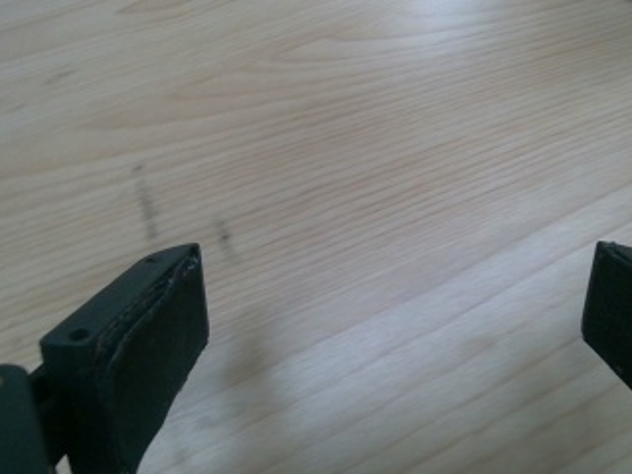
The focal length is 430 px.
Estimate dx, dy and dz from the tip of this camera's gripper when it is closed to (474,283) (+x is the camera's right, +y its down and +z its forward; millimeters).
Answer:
(27, 6, 6)

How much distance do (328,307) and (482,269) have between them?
45mm

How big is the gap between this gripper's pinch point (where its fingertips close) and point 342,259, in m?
0.017

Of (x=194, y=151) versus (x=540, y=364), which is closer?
(x=540, y=364)

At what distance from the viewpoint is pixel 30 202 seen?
5.80 inches

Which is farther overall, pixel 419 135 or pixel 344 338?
pixel 419 135

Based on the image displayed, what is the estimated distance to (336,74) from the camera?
6.17 inches

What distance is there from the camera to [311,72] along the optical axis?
0.159 m

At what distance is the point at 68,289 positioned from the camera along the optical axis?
0.133m

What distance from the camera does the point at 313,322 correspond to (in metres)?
0.119

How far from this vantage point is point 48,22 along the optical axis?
0.185 m

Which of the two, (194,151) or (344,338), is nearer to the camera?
(344,338)

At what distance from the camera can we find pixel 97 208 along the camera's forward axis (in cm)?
14.3

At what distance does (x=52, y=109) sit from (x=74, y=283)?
0.072 metres

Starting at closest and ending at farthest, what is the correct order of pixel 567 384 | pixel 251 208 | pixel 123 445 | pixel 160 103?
1. pixel 123 445
2. pixel 567 384
3. pixel 251 208
4. pixel 160 103

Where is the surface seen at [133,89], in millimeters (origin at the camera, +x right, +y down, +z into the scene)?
(-67, -55, 164)

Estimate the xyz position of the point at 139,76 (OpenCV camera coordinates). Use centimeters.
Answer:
(-6.6, -6.1, 16.7)

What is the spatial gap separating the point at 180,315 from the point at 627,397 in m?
0.109

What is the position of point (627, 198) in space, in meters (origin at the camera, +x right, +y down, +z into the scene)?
(0.095, -0.012, 0.124)

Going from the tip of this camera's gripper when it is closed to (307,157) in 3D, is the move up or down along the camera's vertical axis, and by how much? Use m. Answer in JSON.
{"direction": "up", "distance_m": 0.034}

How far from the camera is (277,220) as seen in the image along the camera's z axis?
134mm

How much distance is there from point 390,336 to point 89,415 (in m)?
0.074

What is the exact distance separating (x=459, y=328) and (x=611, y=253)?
0.044 m

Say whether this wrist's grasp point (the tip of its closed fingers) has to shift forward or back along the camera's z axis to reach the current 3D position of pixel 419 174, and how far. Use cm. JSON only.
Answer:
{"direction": "forward", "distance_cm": 2.3}

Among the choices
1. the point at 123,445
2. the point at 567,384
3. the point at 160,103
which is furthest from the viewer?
the point at 160,103

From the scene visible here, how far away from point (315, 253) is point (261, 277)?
17 millimetres

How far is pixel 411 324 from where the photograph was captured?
4.55 inches
